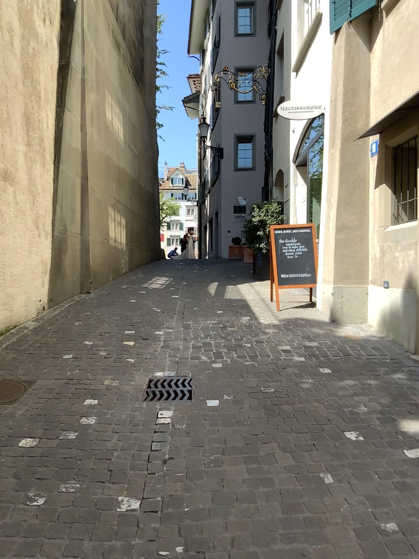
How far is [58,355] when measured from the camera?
4359mm

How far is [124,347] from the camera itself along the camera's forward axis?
467cm

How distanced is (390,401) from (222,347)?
182cm

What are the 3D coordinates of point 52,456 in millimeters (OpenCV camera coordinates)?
(-877, 990, 2584)

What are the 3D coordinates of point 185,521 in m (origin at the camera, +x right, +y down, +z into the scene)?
(-0.11, 1.10, 2.09)

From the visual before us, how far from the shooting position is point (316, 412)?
10.3 feet

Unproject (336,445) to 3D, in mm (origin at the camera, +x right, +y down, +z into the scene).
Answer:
(730, 973, 2705)

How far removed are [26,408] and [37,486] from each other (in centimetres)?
100

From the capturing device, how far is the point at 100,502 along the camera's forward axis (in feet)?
7.29

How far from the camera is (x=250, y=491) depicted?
2295 mm

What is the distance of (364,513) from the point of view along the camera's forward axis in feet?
6.92

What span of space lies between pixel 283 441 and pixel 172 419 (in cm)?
76

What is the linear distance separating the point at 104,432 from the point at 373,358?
2552 millimetres

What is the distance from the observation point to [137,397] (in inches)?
136

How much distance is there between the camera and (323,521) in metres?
2.07

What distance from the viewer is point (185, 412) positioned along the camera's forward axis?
10.5ft

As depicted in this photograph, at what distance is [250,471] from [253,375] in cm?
145
